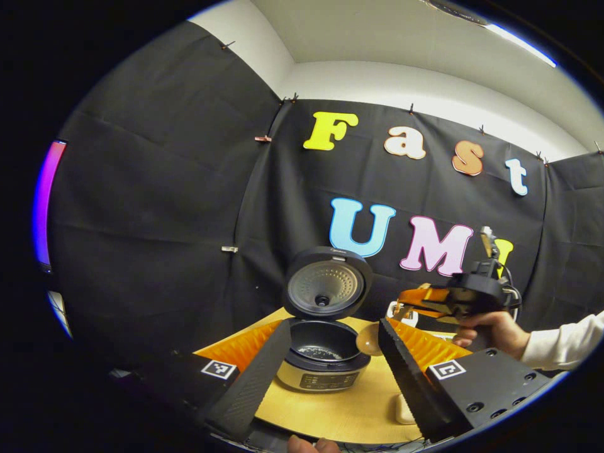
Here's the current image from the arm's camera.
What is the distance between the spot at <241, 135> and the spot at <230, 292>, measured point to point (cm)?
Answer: Best guess: 102.9 cm.
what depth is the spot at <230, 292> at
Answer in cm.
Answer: Estimated at 111.4 cm.
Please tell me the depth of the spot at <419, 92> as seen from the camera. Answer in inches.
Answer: Its depth is about 38.5 in.
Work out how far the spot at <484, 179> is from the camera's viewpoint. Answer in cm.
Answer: Roughly 75.6 cm.
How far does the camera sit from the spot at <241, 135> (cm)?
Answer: 103.0 cm or so.
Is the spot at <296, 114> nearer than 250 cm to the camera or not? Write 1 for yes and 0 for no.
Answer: 1
